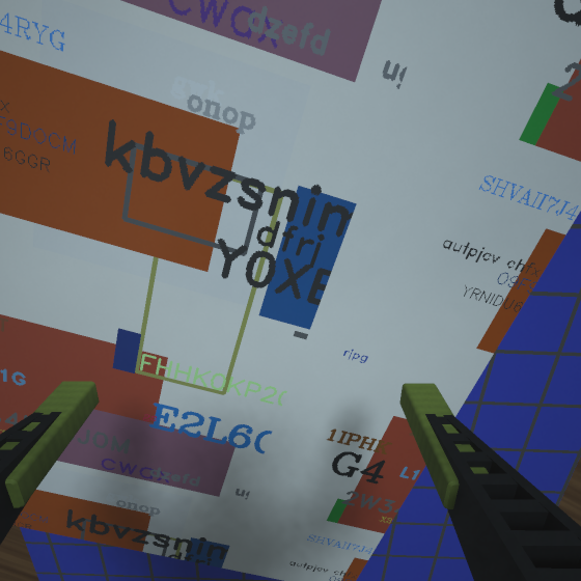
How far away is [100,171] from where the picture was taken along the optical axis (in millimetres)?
126

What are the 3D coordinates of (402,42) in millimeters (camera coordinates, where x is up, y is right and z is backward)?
(72, 32, -111)

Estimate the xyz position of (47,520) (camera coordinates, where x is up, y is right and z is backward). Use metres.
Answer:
(-0.117, -0.124, -0.194)

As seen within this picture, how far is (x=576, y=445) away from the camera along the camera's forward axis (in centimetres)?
17.0

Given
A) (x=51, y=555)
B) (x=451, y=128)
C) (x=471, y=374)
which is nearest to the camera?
(x=451, y=128)

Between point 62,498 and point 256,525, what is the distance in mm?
97

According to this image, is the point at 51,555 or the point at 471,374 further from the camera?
the point at 51,555

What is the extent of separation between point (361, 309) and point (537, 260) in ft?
0.212

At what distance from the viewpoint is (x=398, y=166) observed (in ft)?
0.407

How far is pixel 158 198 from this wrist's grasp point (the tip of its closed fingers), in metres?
0.073

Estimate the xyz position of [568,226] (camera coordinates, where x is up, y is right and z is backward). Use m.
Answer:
(0.022, 0.096, -0.131)

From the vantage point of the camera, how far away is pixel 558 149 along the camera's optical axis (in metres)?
0.122

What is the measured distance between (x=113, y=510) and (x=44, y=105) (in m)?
0.184

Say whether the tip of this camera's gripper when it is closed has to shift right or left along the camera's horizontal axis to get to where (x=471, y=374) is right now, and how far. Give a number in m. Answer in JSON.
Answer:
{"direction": "right", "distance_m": 0.085}

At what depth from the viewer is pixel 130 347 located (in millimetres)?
153

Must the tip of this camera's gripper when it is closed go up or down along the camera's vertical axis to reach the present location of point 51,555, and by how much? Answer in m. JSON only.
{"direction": "down", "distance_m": 0.116}

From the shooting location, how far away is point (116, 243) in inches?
5.34

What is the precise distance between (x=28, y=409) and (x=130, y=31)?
0.506 feet

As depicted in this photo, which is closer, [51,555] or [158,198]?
[158,198]

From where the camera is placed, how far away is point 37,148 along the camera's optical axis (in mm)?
124

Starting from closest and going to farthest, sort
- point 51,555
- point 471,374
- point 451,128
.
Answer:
point 451,128 < point 471,374 < point 51,555

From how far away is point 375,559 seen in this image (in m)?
0.203

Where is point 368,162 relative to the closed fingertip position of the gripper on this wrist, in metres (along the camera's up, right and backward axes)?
(0.070, 0.037, -0.020)

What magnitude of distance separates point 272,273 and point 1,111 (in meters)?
0.100

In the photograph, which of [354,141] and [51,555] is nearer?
[354,141]

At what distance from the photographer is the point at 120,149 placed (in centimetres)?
12.3
